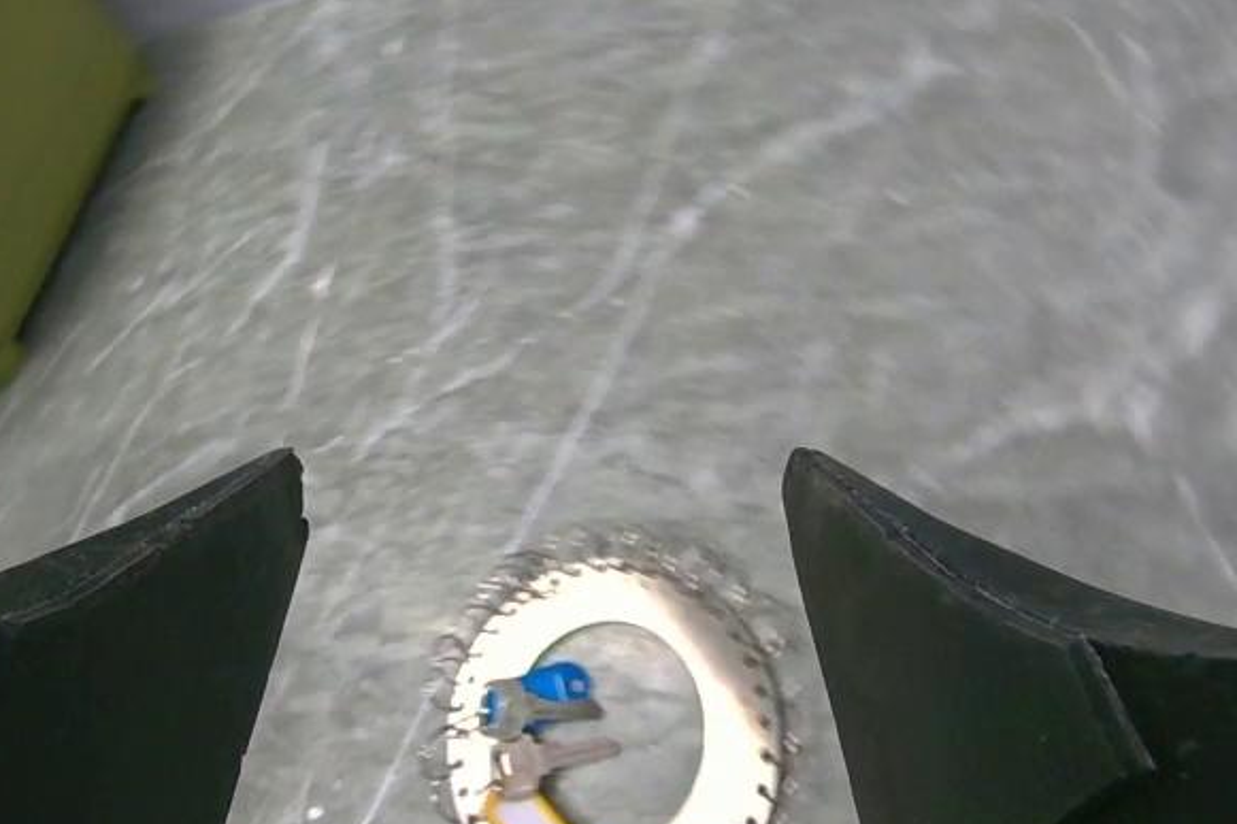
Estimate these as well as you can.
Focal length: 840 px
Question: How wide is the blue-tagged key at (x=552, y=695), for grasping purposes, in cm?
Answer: 2.2 centimetres or so.

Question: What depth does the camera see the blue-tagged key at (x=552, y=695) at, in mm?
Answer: Estimated at 351 millimetres.

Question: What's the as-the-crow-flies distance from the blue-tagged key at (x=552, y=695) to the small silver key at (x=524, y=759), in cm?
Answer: My estimate is 2.7 centimetres.

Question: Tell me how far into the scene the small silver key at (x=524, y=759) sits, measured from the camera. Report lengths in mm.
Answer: Maybe 342 millimetres.

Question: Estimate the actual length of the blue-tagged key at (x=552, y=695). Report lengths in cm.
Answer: Looks like 5.1 centimetres.

